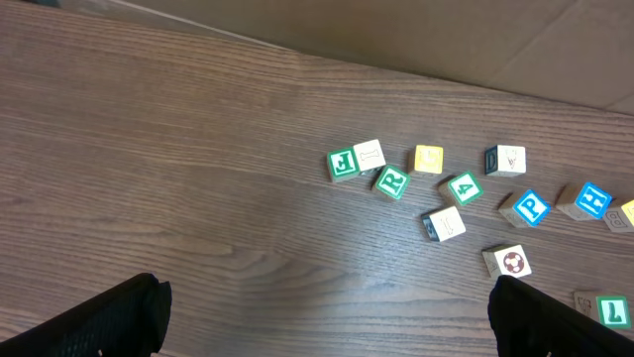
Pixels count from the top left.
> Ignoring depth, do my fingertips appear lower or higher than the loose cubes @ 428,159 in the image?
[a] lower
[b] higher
[a] lower
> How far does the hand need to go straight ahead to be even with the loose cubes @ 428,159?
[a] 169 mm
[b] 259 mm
[b] 259 mm
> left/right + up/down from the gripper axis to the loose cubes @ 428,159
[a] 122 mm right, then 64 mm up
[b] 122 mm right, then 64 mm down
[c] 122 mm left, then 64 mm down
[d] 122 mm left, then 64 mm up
[b] 122 mm right, then 64 mm down
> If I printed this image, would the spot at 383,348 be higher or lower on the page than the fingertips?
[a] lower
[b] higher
[a] lower
